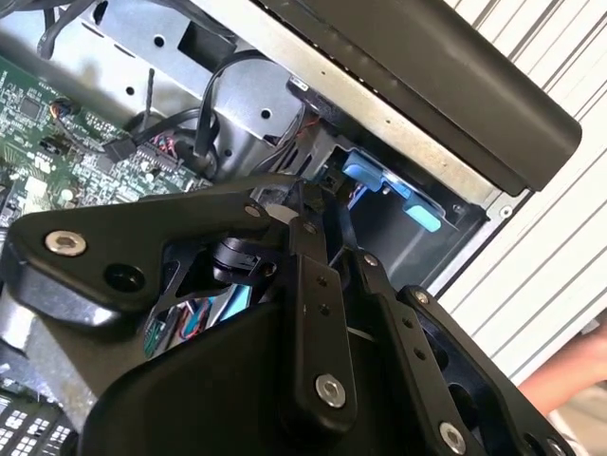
Relative to the camera, pixel [526, 88] sits at a depth of 13.4 centimeters.
The Euclidean distance from pixel [585, 429] to pixel [526, 88] measures 68.2 centimeters.
The camera is separated from pixel [585, 429] by 58.2 centimeters.
Taking depth into account, pixel [535, 287] and pixel [287, 48] are 35.6 centimeters apart.
The distance of pixel [389, 162] from pixel [168, 268] is about 9.9 centimeters.
The depth at pixel [287, 48] is 12.1 centimeters.
Between pixel [535, 287] and pixel [83, 161], the one that comes first in depth is pixel [83, 161].
